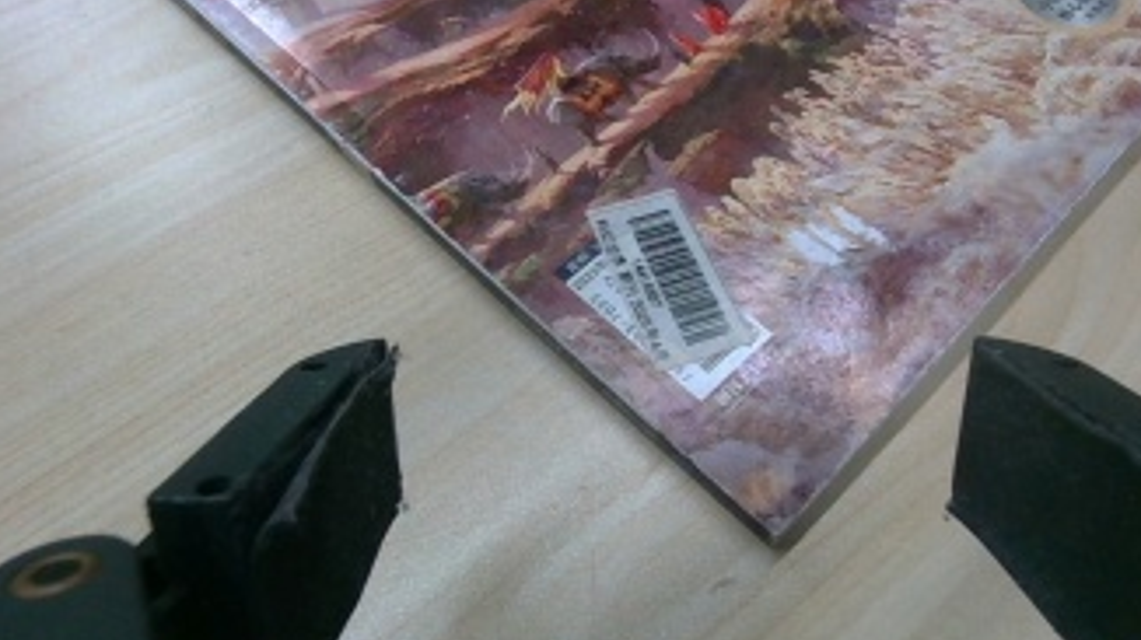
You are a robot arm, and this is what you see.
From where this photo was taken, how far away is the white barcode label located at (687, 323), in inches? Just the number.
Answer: 5.9
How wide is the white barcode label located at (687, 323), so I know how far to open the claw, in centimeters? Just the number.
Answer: 1.9
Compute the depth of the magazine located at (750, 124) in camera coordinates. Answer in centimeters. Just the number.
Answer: 17.2
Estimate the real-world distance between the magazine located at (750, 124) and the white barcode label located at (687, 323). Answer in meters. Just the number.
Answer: 0.053
